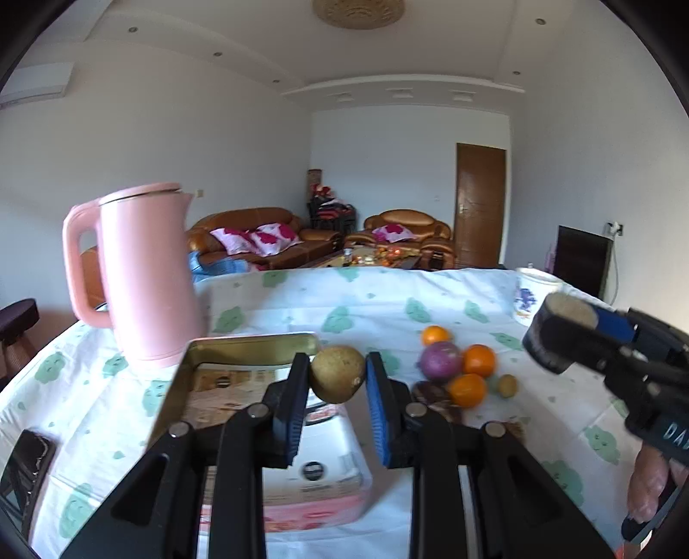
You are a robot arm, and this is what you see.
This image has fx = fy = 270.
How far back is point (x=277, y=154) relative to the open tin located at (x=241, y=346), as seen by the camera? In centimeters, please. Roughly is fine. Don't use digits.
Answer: three hundred twenty-eight centimetres
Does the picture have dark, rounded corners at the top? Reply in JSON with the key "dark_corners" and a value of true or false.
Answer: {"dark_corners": true}
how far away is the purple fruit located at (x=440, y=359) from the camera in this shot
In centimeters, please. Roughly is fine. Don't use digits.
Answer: twenty-six centimetres
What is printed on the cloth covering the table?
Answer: The white tablecloth has a pattern of green plant-like shapes.
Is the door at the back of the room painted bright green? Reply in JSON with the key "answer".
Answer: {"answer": "no"}
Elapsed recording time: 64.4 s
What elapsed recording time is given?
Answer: The elapsed recording time given is 64.4 s.
